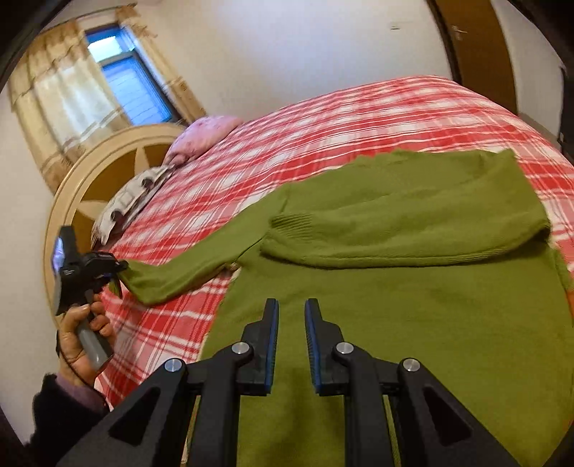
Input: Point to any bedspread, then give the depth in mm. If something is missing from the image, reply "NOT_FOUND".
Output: (x=359, y=119), 522 mm
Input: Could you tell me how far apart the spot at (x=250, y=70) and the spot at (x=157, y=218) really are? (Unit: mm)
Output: The spot at (x=157, y=218) lies at a distance from the spot at (x=250, y=70) of about 1899 mm.
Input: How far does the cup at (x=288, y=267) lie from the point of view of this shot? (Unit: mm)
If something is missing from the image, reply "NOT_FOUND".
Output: NOT_FOUND
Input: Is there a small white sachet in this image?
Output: Nope
